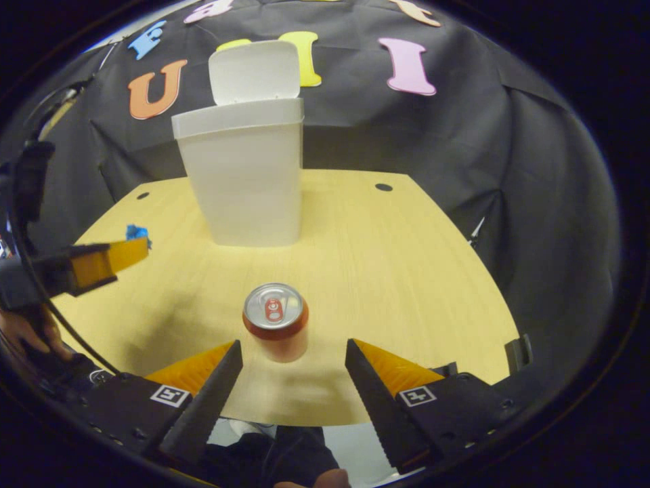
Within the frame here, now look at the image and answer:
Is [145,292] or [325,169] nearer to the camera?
[145,292]

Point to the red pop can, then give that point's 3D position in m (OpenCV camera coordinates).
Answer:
[275, 330], at (-0.039, 0.081, 0.163)

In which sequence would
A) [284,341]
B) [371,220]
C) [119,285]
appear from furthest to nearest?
1. [371,220]
2. [119,285]
3. [284,341]

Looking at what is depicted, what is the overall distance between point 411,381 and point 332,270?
284 millimetres

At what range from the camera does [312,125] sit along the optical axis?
0.59 m

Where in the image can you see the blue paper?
(137,232)

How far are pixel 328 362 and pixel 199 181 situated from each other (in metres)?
0.36

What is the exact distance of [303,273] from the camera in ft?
1.16

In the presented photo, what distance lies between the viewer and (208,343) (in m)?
0.23

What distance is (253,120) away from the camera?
233 mm

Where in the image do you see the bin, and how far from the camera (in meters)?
(243, 176), 0.295 meters

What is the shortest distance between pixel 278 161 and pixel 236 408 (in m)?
0.38

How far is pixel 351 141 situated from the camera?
0.64 meters

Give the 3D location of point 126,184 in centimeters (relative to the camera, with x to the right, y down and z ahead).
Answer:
(-91.8, -34.1, 65.1)

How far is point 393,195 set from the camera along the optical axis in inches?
23.45

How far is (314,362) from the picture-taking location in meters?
0.23

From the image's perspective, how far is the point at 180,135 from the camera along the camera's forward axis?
0.742ft

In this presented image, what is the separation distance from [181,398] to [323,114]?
2.460ft

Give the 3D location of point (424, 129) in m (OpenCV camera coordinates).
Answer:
(0.352, -0.435, 0.578)

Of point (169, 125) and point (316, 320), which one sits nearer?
point (316, 320)
